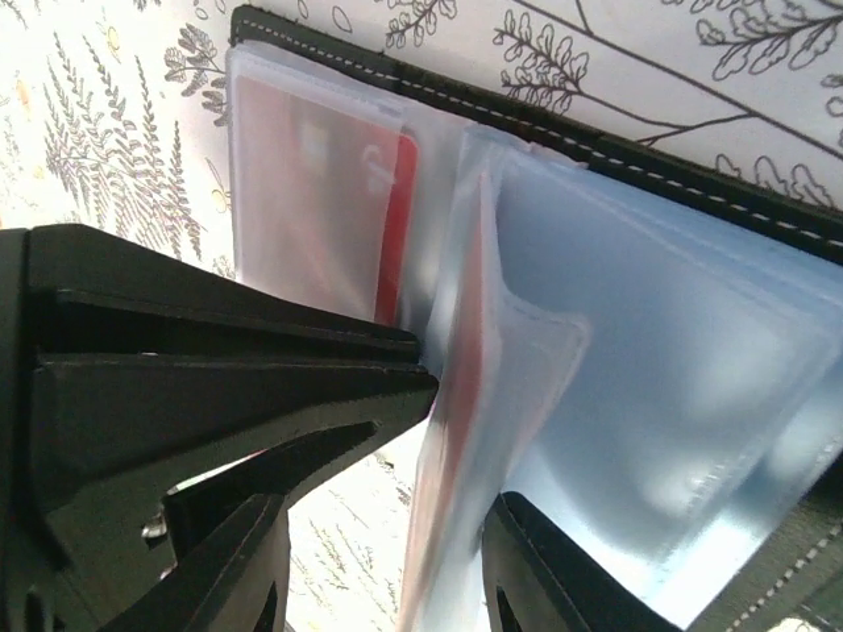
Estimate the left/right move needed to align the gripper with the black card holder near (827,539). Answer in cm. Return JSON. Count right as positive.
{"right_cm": 6.5}
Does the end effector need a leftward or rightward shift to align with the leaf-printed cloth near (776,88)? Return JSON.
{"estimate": "right"}
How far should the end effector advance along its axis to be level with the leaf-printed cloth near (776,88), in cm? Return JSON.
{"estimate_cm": 0.9}
